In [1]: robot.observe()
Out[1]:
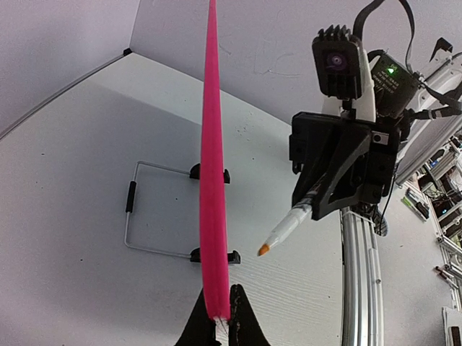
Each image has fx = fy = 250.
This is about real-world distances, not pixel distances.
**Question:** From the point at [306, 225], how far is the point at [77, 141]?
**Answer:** 47.5 centimeters.

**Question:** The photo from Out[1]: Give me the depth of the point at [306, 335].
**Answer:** 31.4 centimeters.

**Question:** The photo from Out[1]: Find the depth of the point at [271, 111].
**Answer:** 74.2 centimeters.

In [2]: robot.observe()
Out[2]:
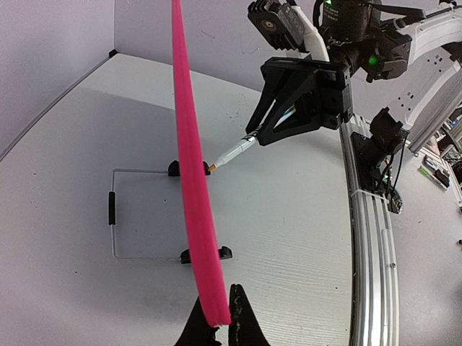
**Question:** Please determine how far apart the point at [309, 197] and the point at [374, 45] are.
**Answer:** 30.6 centimeters.

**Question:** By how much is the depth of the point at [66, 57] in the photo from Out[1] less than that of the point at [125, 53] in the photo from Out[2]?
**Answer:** 23.9 centimeters.

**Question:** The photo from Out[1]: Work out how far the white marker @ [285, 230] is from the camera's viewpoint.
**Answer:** 13.1 centimeters.

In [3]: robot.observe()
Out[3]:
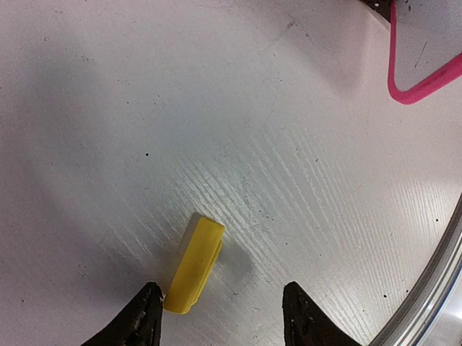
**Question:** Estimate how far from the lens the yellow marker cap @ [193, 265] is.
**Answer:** 9.7 centimeters.

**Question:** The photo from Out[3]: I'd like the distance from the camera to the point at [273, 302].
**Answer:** 11.6 centimeters.

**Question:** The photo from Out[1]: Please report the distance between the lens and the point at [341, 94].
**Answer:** 16.8 centimeters.

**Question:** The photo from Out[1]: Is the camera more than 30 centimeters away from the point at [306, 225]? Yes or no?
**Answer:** Yes.

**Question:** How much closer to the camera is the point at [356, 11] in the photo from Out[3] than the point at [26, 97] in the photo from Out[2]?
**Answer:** 27.7 centimeters.

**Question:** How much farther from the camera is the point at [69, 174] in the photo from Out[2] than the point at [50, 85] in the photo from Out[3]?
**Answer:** 29.7 centimeters.

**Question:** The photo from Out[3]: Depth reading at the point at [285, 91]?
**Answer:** 11.3 centimeters.

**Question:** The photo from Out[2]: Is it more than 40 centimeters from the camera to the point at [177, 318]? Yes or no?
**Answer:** No.

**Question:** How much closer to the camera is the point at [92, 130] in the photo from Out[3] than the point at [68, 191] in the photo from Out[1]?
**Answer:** 24.6 centimeters.

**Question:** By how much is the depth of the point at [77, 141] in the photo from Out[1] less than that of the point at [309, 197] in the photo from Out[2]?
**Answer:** 6.5 centimeters.

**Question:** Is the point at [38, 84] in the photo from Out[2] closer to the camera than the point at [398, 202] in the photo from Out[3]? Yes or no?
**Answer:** No.

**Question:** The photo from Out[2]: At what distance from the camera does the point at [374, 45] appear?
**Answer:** 24.7 centimeters.

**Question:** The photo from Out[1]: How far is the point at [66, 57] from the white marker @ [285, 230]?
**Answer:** 59.3 centimeters.

